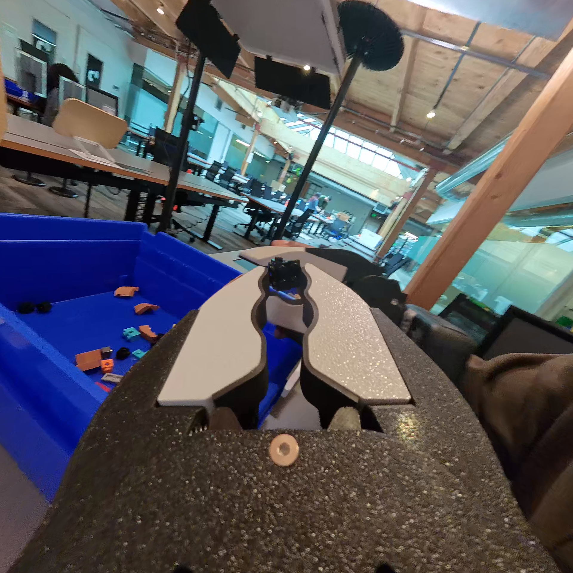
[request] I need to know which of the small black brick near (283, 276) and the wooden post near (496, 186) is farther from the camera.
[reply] wooden post
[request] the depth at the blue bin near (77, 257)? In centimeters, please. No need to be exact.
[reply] 29
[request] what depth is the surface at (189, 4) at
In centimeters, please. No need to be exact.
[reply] 46
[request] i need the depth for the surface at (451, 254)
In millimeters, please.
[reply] 1453
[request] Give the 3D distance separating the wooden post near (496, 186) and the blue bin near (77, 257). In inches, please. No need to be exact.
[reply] 71
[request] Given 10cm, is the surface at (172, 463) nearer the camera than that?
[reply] yes
